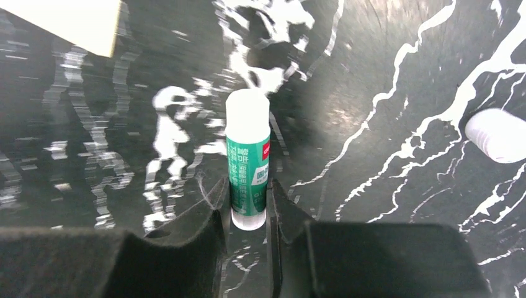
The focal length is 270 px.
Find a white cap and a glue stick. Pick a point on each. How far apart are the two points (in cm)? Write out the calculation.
White cap: at (495, 130), depth ~ 12.6 cm
Glue stick: at (247, 130), depth ~ 10.7 cm
Gap in the image plane ~ 11.6 cm
Depth gap = 12.6 - 10.7 = 1.9 cm
Straight-line distance = sqrt(gap in the image plane**2 + depth gap**2) = sqrt(11.6**2 + 1.9**2) = 11.8 cm
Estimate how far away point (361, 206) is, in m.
0.175
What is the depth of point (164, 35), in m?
0.135
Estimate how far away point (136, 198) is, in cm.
19.8
